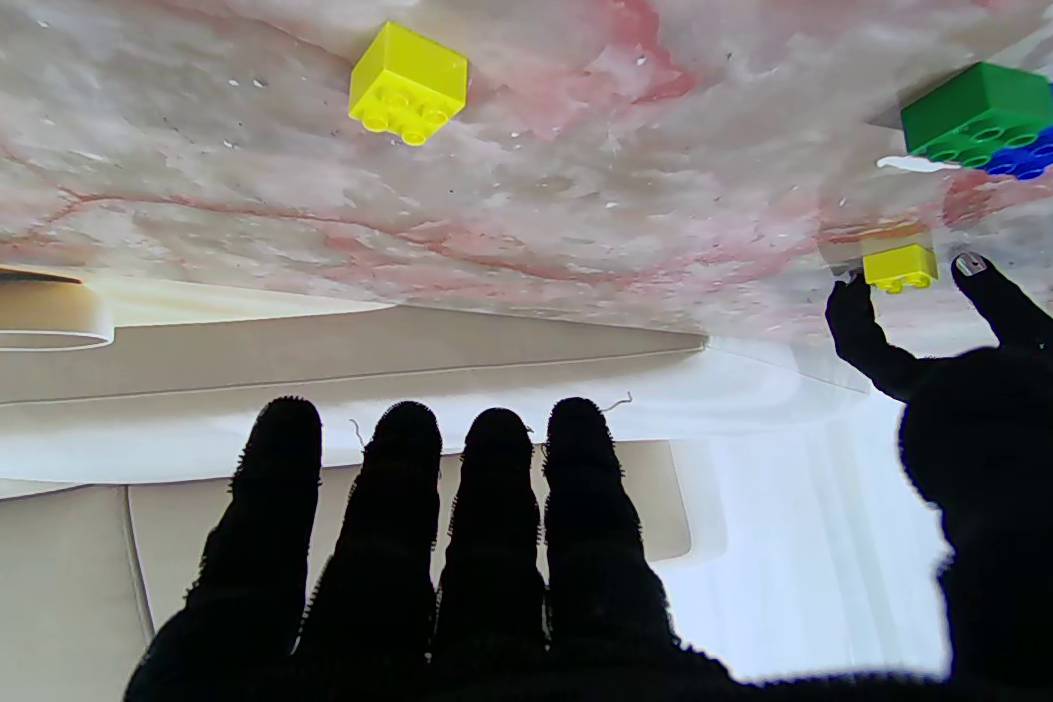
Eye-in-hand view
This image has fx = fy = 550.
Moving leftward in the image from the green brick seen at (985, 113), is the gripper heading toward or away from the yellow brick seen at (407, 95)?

toward

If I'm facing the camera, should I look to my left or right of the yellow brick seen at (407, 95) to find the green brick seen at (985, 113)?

left

